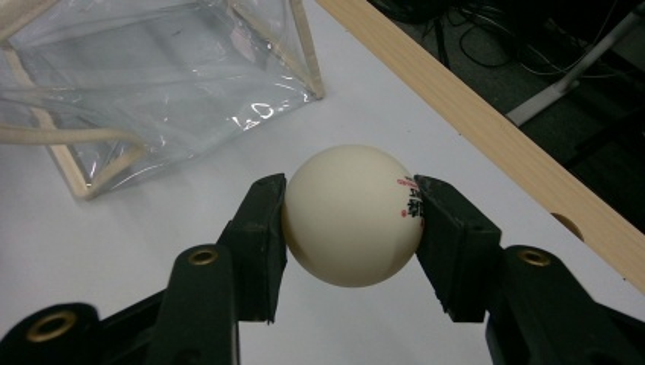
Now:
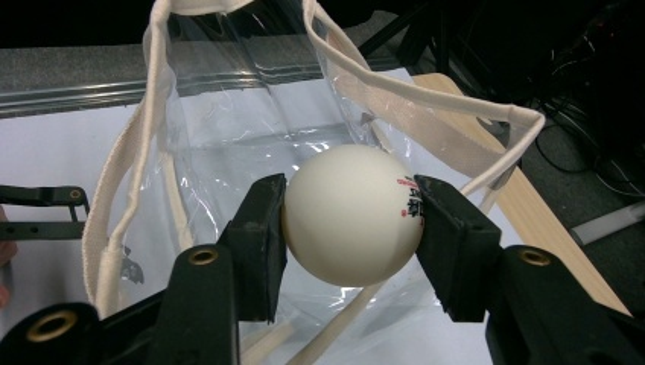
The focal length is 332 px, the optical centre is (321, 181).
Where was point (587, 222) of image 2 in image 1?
[518, 106]
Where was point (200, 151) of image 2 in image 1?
[51, 46]
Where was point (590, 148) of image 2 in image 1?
[511, 40]
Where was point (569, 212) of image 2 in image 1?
[501, 102]
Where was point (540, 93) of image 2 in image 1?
[456, 1]
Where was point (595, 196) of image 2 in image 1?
[523, 83]
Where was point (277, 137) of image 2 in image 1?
[135, 25]
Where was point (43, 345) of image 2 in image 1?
on the gripper
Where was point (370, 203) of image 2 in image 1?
moved
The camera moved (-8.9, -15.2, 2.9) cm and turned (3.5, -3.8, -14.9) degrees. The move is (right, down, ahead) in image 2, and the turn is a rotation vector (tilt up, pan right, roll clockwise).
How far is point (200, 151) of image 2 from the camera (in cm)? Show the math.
Same point in image 1: (51, 46)
Lens distortion: small
Without the rotation = (51, 46) rotated by (-3.5, 3.8, 14.9) degrees = (129, 17)
Disparity in y = 17 - 151 = -134 px
Pixels from centre = 17 - 181 = -164 px
Depth = (focal length · move down - pixels from centre · move ahead) / disparity = (332 · (-15.2) - (-164) · 2.9) / (-134) = (-5046.4 - (-475.6)) / (-134) = -4570.8 / (-134) = 34.1 cm
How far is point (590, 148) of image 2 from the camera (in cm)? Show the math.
Same point in image 1: (511, 40)
Lens distortion: small
Without the rotation = (511, 40) rotated by (-3.5, 3.8, 14.9) degrees = (566, 115)
Disparity in y = 115 - 148 = -33 px
Pixels from centre = 115 - 181 = -66 px
Depth = (focal length · move down - pixels from centre · move ahead) / disparity = (332 · (-15.2) - (-66) · 2.9) / (-33) = (-5046.4 - (-191.4)) / (-33) = -4855 / (-33) = 147.1 cm
